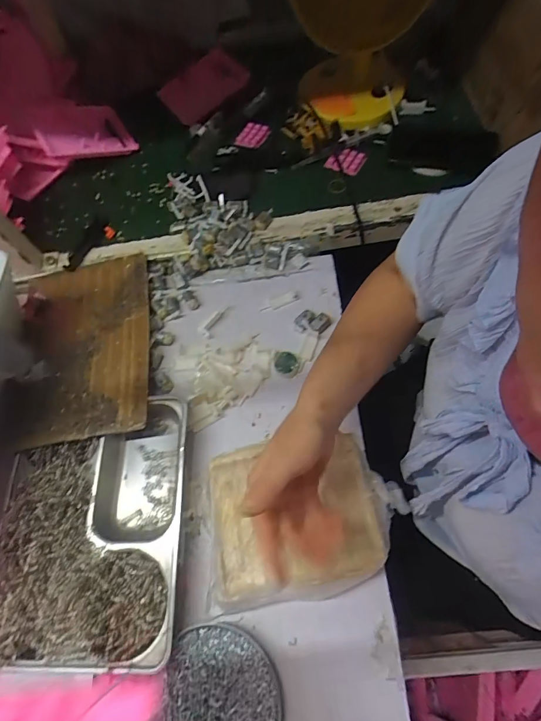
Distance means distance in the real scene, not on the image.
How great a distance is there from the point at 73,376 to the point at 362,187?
0.540 m

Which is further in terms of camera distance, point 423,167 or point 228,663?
point 423,167

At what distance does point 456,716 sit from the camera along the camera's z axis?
2.428 feet

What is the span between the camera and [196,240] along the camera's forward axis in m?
0.601

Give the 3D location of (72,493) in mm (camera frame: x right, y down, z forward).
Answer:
(-226, 152, 439)

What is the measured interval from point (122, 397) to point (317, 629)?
0.344m

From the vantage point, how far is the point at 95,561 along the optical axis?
41.0cm

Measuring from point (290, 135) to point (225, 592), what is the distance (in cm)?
73.2

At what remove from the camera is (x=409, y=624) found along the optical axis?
679 mm

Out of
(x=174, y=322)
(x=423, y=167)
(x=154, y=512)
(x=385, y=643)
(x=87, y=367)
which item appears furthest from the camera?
(x=423, y=167)

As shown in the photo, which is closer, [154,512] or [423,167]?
[154,512]

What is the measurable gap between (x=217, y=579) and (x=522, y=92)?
745 millimetres

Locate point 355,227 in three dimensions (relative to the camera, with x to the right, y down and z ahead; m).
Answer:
(0.133, -0.207, 0.600)

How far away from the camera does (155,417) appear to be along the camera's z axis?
508 millimetres

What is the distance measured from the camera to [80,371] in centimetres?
52.5

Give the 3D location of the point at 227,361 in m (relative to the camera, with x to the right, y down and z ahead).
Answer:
(-0.059, 0.001, 0.532)

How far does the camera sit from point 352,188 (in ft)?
2.136

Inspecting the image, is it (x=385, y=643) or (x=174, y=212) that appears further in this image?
(x=174, y=212)

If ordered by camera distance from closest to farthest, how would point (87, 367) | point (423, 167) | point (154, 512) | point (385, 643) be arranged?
point (385, 643) → point (154, 512) → point (87, 367) → point (423, 167)

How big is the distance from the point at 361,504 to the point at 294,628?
0.479 ft

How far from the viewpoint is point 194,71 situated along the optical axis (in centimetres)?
78.1

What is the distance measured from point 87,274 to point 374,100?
582mm

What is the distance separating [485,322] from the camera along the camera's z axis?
270 millimetres
